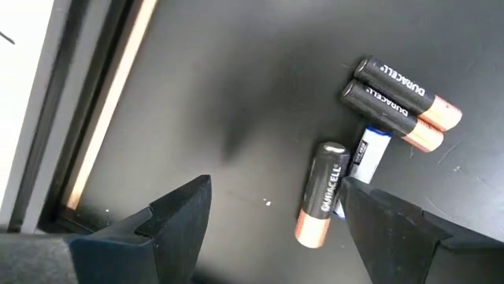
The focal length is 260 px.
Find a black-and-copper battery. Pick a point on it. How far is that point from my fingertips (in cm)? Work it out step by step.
Where the fingertips would meet: at (277, 189), depth ≈ 11.0 cm
Black-and-copper battery: at (331, 158), depth ≈ 10.8 cm
Ahead = object depth - fingertip depth = 10.8 - 11.0 = -0.2 cm
Right of the fingertips ≈ 2.3 cm
Down from the fingertips ≈ -1.3 cm
Straight-line distance = sqrt(ahead^2 + right^2 + down^2) = sqrt((-0.2)^2 + 2.3^2 + (-1.3)^2) = 2.6 cm
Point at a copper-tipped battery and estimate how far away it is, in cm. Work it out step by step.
Pixel: (436, 111)
Opposite edges: (360, 63), (456, 124)
Apparent size = sqrt((456 - 360)^2 + (124 - 63)^2) = 114 px
Real size ≈ 4.3 cm
Depth = focal length * real size / apparent size = 260 * 4.3 / 114 = 9.8 cm
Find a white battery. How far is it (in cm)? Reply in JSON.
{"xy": [375, 139], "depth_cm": 10.3}
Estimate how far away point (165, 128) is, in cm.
11.9
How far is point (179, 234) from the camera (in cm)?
7.2
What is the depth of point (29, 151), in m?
0.111
